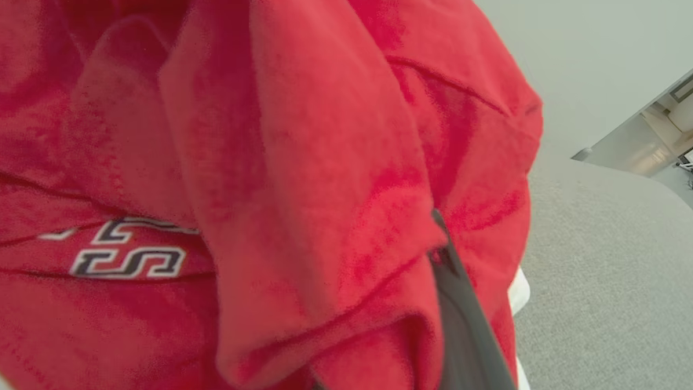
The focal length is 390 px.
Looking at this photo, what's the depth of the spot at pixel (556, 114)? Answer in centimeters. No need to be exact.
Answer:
78
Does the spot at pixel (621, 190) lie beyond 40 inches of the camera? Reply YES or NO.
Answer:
NO.
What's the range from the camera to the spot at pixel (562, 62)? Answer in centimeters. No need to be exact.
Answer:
65
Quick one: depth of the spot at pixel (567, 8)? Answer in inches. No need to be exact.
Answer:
22
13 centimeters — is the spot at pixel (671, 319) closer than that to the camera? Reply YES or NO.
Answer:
NO.
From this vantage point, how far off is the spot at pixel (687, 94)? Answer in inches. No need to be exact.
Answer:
120
